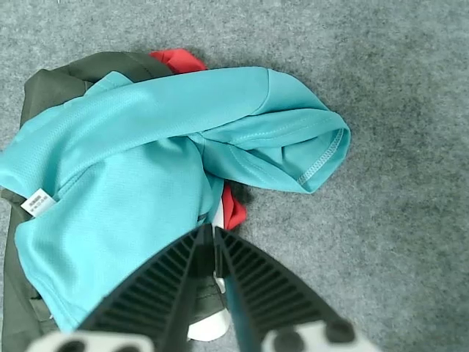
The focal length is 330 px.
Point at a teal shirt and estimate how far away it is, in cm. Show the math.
Location: (133, 147)
Edges: (17, 242), (300, 82)
Span in pixels = sqrt((300 - 17)**2 + (242 - 82)**2) = 325 px
Physical span ~ 20.2 cm
Depth = focal length * physical span / span in pixels = 330 * 20.2 / 325 = 20.5 cm
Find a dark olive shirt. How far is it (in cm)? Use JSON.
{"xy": [44, 88], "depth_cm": 21.7}
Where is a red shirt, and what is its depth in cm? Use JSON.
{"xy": [176, 60], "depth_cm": 24.5}
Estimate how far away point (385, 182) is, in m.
0.257
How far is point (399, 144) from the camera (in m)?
0.253
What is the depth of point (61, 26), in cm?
28.4
